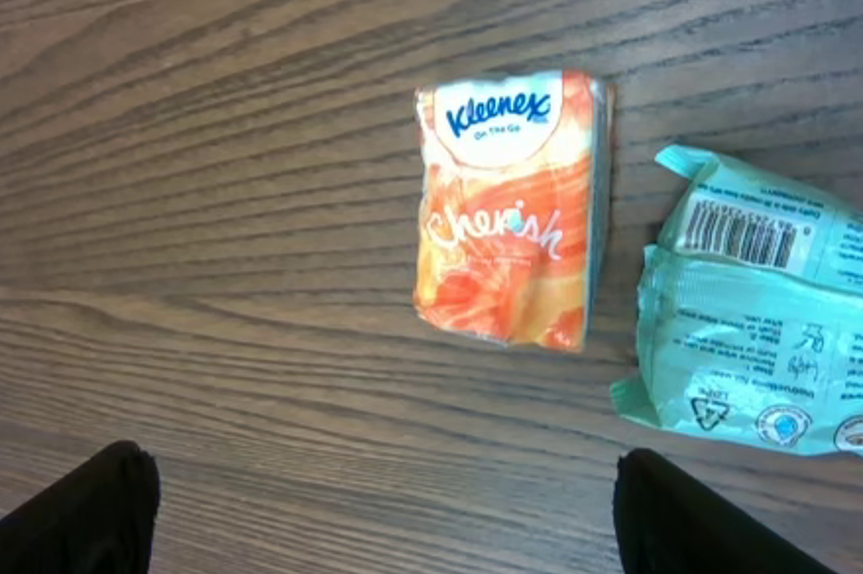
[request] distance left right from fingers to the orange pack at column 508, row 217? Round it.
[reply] Right 3 cm.
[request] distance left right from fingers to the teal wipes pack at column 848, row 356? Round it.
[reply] Right 11 cm.
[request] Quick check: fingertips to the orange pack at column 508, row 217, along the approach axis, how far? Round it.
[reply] 9 cm.
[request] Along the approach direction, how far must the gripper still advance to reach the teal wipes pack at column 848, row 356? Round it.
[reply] 6 cm.
